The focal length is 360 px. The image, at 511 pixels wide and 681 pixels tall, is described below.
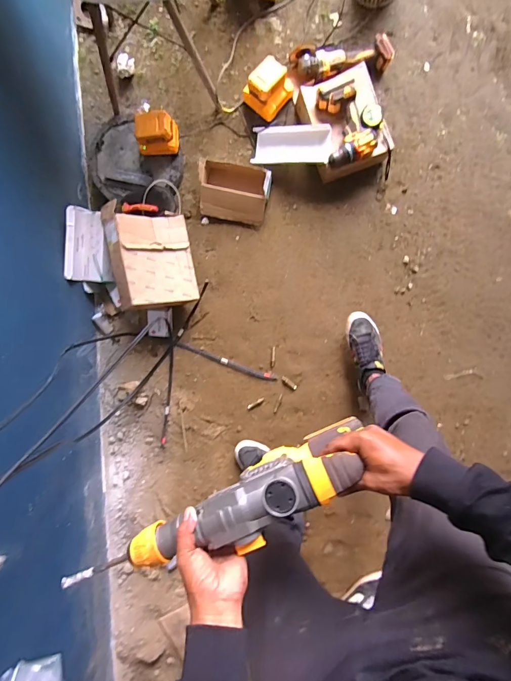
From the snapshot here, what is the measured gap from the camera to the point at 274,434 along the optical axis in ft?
4.062

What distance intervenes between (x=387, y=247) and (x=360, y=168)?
273 millimetres

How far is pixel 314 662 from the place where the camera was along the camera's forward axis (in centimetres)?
49.6

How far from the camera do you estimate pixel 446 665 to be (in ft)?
1.282

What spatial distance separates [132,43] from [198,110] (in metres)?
0.314

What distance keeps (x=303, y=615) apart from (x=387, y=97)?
4.715ft

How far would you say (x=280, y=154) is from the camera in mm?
1167

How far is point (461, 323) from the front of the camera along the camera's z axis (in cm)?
121.4

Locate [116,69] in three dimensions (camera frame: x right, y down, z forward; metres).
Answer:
(-0.456, -0.887, 1.172)

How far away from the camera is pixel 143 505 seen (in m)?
1.298

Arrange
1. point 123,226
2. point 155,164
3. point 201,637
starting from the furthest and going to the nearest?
1. point 155,164
2. point 123,226
3. point 201,637

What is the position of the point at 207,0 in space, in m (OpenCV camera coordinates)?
(-0.158, -1.115, 1.173)

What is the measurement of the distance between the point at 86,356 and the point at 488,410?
1346mm

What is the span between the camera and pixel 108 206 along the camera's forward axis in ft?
3.584

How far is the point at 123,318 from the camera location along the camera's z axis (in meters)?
1.250

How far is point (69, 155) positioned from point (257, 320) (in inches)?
31.09

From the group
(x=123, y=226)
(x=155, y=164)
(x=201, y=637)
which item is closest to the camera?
(x=201, y=637)

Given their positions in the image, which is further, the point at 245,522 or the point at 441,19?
the point at 441,19

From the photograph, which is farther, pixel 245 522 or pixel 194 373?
pixel 194 373

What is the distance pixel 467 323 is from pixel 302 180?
2.415 feet

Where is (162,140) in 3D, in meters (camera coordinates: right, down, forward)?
(-0.289, -0.617, 1.108)

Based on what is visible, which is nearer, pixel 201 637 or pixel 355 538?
pixel 201 637

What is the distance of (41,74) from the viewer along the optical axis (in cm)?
98.6
